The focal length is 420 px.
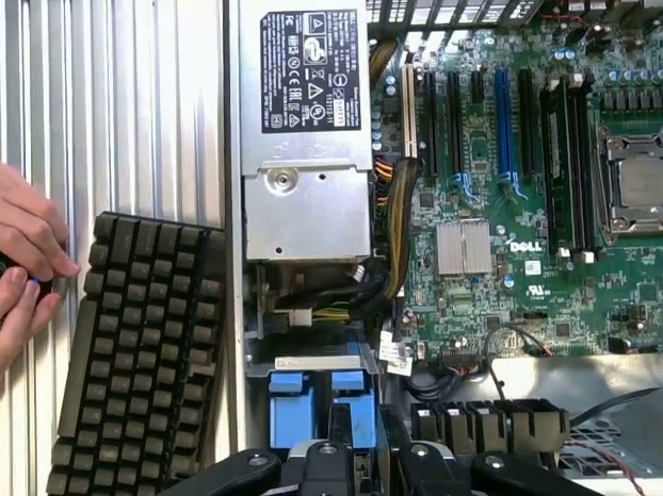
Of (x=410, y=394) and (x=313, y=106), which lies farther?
(x=410, y=394)

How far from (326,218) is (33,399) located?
355 millimetres

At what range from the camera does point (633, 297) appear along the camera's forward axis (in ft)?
1.161

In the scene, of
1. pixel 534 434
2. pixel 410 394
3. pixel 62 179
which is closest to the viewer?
pixel 534 434

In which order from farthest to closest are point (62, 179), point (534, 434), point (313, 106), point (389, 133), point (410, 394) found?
point (62, 179)
point (389, 133)
point (410, 394)
point (534, 434)
point (313, 106)

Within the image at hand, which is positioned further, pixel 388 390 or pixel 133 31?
pixel 133 31

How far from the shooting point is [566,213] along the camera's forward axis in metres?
0.334

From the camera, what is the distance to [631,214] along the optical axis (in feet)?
1.155

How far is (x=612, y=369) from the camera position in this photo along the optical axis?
0.365 m

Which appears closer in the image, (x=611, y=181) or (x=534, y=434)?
(x=534, y=434)

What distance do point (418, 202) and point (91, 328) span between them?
0.298 metres

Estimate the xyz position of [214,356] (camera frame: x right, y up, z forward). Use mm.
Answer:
(-99, -92, 355)

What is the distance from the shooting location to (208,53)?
1.312ft

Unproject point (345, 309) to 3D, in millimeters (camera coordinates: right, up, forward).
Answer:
(10, -43, 291)

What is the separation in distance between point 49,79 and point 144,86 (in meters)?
0.093

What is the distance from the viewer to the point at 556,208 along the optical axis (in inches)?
13.67

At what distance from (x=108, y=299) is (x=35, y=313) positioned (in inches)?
2.28

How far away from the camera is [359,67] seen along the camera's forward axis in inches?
8.56

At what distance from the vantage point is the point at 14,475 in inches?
14.81

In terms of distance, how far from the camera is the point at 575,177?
353 millimetres

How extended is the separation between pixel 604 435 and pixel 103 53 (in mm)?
562

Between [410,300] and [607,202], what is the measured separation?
0.613 ft

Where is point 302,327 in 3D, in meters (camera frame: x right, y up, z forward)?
(-0.020, -0.053, 0.281)
